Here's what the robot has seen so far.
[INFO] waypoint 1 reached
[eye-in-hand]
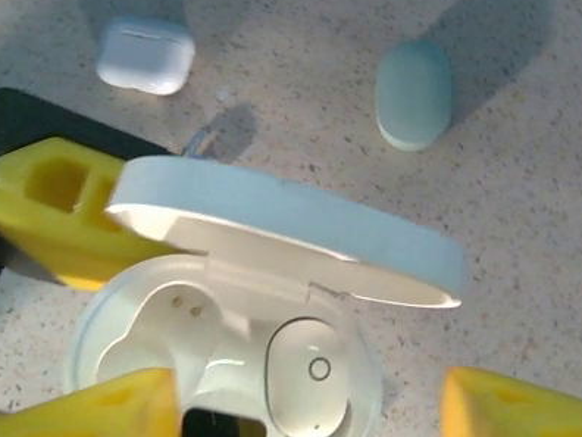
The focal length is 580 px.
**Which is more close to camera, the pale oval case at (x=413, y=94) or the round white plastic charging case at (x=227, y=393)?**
The round white plastic charging case

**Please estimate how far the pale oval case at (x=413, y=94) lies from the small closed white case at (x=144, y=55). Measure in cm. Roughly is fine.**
Approx. 16 cm

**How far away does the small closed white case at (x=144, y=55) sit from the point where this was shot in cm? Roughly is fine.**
Approx. 34 cm

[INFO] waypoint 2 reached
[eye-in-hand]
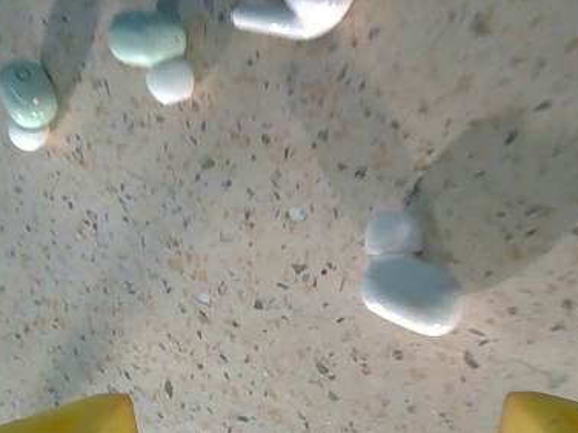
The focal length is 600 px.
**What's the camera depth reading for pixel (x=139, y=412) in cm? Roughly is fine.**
Approx. 20 cm

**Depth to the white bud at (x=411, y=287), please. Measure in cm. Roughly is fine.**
Approx. 12 cm

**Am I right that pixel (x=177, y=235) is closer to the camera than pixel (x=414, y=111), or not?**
No

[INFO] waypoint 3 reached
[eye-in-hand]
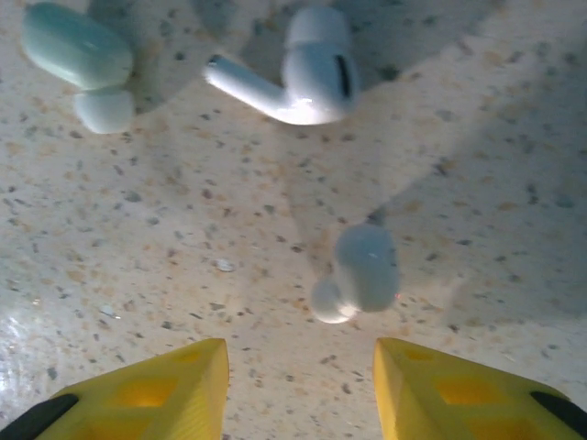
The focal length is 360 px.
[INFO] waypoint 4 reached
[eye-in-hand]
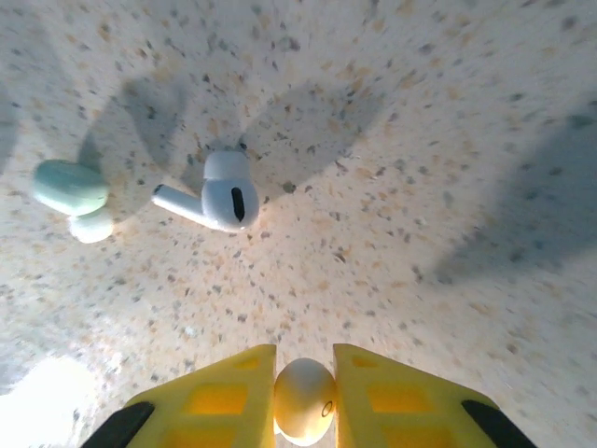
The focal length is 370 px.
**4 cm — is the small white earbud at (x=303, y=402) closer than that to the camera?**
No

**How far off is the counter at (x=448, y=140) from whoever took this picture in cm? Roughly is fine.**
Approx. 9 cm

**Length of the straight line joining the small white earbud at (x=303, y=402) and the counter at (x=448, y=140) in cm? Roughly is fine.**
Approx. 7 cm

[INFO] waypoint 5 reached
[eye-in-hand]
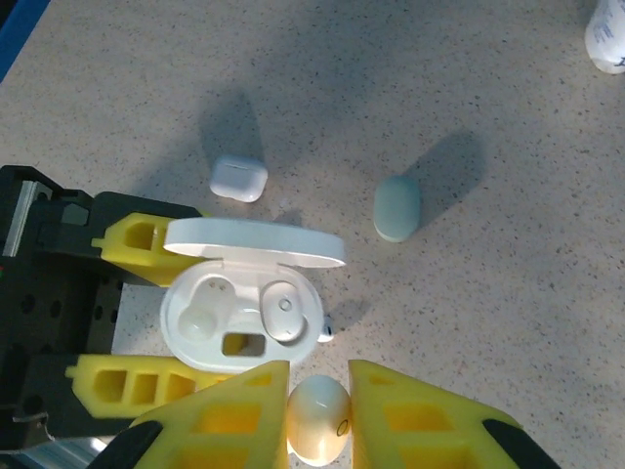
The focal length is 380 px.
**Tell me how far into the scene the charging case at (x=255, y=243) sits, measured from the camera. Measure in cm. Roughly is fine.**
Approx. 11 cm

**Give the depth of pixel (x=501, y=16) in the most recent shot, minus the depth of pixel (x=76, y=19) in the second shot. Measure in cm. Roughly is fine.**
21 cm

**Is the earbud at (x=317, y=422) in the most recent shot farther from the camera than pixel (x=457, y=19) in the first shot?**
No

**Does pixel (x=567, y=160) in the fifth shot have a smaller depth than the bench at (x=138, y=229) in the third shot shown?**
No

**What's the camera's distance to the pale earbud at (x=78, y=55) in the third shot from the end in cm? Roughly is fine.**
Approx. 7 cm

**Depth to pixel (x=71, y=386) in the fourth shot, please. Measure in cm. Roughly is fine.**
Approx. 15 cm

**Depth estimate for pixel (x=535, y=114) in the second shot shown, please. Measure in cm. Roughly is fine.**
Approx. 11 cm

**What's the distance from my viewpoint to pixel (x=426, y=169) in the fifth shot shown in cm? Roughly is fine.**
Approx. 37 cm

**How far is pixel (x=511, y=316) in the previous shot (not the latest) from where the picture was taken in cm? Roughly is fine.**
Approx. 10 cm

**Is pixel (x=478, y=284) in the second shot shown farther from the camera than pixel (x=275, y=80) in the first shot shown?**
No

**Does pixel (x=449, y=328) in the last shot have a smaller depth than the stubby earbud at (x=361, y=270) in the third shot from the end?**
No

